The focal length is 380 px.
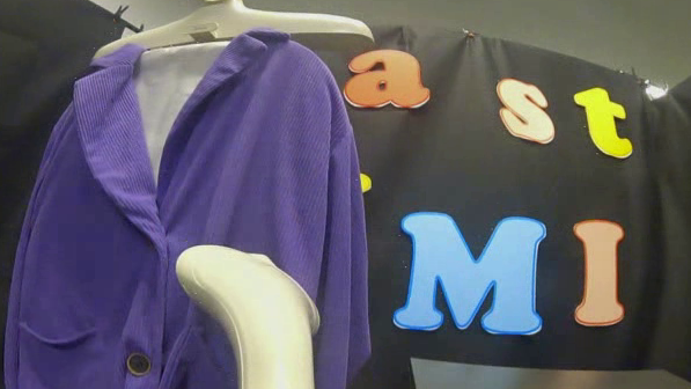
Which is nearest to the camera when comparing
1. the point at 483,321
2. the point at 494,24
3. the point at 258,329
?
the point at 258,329

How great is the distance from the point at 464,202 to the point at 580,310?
0.423 m

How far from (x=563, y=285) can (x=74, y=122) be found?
986 mm

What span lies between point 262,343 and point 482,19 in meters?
2.817

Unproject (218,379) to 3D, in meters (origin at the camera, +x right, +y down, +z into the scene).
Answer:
(-0.096, 0.163, 0.248)

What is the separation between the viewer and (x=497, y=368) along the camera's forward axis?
19.07 inches

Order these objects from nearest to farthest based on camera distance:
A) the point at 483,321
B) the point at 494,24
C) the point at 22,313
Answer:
the point at 22,313
the point at 483,321
the point at 494,24

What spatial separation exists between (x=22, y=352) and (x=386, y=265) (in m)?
0.721

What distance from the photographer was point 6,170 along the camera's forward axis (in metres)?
0.643

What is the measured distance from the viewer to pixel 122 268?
0.937ft

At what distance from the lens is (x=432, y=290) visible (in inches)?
31.80

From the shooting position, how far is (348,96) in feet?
3.261

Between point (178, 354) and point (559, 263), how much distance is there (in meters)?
0.857

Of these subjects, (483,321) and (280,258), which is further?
(483,321)

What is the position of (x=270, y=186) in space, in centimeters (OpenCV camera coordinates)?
(-6.3, -0.8, 31.9)

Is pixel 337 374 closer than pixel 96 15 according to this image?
Yes

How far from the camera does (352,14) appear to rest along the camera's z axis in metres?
2.350

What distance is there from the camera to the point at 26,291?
28.4cm

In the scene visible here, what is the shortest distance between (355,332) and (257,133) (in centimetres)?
22.9

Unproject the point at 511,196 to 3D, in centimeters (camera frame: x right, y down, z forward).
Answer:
(40.5, -1.2, 87.0)

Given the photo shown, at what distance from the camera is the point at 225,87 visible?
0.343m

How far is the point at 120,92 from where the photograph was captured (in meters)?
0.343

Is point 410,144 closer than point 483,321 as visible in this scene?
No
